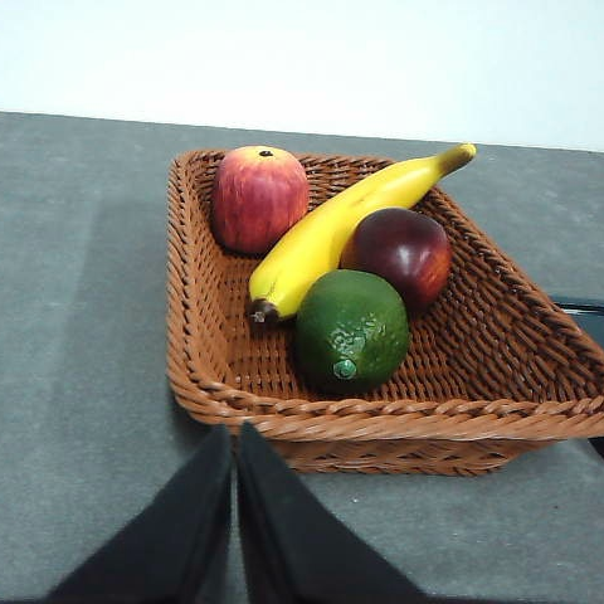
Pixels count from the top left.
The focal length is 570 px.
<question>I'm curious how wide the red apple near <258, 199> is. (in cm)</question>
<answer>Something like 6.6 cm.</answer>
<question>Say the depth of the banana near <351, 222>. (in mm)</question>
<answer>It's about 372 mm away.</answer>
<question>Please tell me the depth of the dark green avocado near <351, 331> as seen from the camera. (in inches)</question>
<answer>Depth: 10.6 in.</answer>
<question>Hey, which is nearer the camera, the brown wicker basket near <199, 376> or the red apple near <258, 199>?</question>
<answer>the brown wicker basket</answer>
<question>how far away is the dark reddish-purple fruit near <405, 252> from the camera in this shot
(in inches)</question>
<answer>Looks like 12.8 in.</answer>
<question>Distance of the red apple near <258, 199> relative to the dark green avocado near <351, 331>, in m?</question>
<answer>It's about 0.139 m.</answer>
